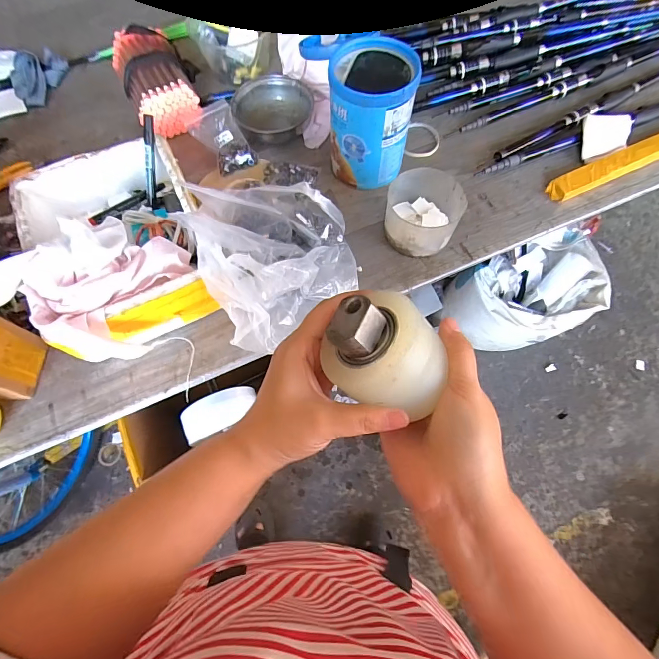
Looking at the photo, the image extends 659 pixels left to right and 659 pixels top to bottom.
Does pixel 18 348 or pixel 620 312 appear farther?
pixel 620 312

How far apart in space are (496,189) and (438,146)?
0.138 meters

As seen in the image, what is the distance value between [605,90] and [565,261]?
1.439 feet

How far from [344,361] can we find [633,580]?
1.361m

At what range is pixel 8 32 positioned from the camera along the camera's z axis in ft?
2.789

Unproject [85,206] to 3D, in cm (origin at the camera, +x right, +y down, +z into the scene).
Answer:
(-39.3, -19.9, 61.0)

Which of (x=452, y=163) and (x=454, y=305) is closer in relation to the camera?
(x=452, y=163)

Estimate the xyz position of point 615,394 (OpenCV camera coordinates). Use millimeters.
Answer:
(989, 226, 1304)

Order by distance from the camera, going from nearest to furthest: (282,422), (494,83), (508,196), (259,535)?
(282,422)
(508,196)
(494,83)
(259,535)

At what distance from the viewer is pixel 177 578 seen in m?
0.246

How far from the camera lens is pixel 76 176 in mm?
581

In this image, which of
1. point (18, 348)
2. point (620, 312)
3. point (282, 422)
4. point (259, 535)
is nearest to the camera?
point (282, 422)

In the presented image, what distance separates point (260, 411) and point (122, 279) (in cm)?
34.7

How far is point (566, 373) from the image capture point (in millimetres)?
1300

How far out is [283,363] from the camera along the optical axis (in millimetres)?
250

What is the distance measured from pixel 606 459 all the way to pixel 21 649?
1484mm

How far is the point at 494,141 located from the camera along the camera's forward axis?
718 mm

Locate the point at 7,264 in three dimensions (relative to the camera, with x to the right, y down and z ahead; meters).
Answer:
(-0.398, -0.080, 0.466)

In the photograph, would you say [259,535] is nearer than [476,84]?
No

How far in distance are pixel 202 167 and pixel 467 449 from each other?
68.8cm

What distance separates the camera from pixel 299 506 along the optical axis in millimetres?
1160

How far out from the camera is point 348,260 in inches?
23.60

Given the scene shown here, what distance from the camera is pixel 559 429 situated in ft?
4.130
